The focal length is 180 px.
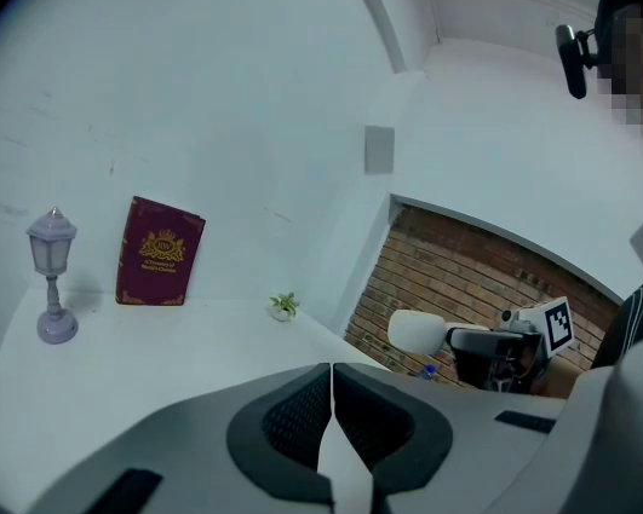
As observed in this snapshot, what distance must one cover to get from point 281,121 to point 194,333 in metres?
0.59

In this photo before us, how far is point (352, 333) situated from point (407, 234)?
2.055ft

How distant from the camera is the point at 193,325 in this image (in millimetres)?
342

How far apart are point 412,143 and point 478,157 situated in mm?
335

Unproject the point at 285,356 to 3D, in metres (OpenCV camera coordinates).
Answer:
(-0.087, 0.231, 0.386)

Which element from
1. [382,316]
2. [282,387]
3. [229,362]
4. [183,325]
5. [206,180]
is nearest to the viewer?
[282,387]

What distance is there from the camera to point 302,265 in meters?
0.77

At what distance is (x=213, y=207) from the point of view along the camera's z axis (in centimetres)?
42.1

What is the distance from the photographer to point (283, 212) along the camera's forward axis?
1.976 feet

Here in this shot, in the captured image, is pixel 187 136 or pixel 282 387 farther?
pixel 187 136

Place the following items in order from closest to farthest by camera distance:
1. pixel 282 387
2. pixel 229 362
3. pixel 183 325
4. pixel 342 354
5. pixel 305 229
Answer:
pixel 282 387 < pixel 229 362 < pixel 183 325 < pixel 342 354 < pixel 305 229

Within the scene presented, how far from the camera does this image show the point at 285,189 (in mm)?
572

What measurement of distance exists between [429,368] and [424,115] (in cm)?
130.3

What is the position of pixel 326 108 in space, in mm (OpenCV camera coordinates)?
(13, -528, 559)

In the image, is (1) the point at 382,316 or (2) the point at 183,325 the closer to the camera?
(2) the point at 183,325

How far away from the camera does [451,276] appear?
768mm

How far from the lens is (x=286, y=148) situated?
1.698ft

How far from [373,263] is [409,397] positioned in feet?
3.15

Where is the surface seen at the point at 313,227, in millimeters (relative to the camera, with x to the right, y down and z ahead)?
(-34, -118, 739)

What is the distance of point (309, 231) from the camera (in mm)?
732

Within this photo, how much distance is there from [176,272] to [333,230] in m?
0.65

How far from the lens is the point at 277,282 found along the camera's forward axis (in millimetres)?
687

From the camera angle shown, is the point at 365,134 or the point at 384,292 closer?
the point at 365,134
